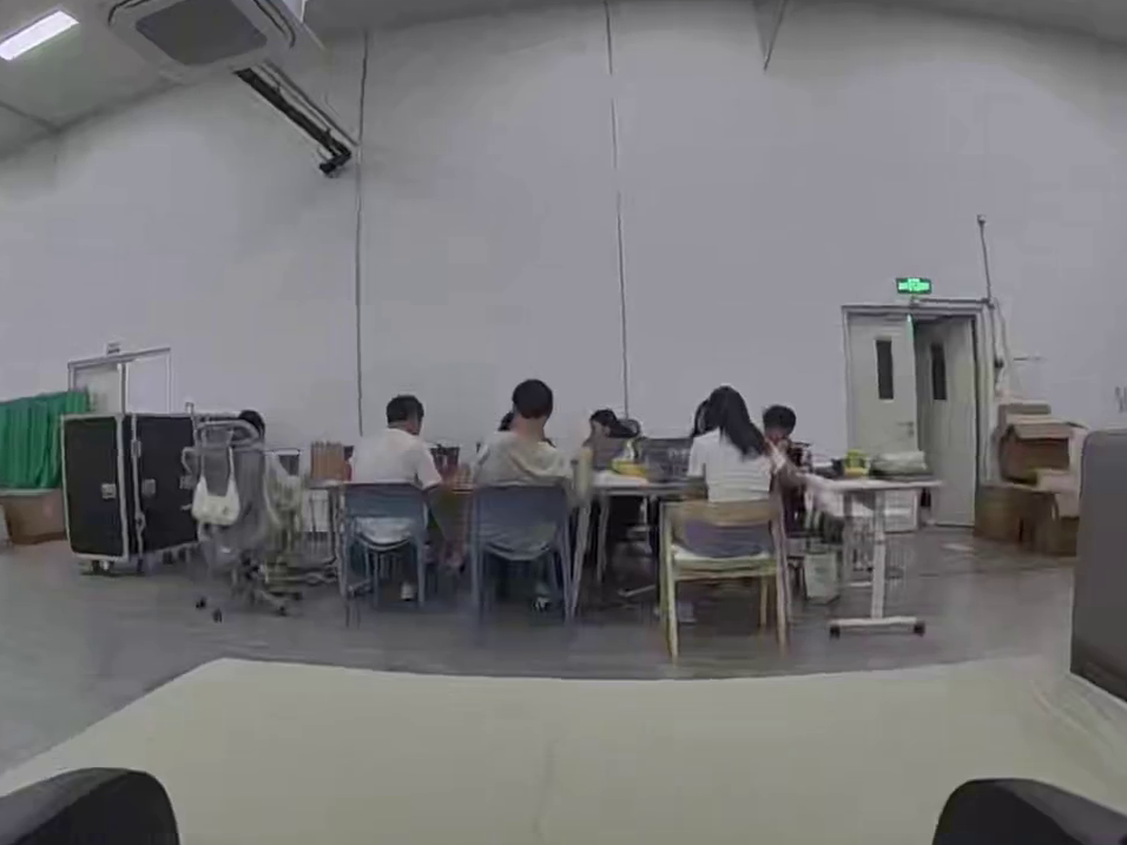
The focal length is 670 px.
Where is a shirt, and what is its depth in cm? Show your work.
Pixel: (730, 477)
Edge pixels: (689, 456), (772, 487)
Span in pixels = √((772 - 689)² + (487 - 456)²) = 89 px
Actual span ≈ 40.4 cm
Depth = focal length × actual span / span in pixels = 670 × 40.4 / 89 = 304.1 cm
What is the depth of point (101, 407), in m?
6.718
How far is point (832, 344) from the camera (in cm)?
577.8
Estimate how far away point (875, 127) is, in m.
5.590
